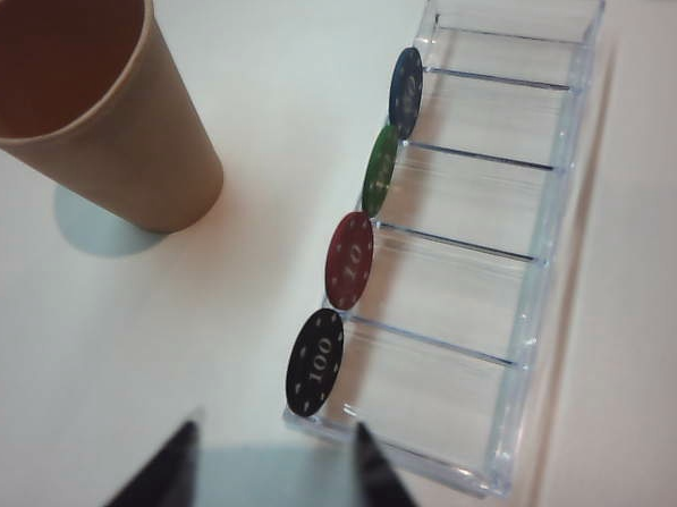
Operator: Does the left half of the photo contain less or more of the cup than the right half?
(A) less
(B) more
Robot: (B) more
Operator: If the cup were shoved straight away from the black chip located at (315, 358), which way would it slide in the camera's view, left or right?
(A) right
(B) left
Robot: (B) left
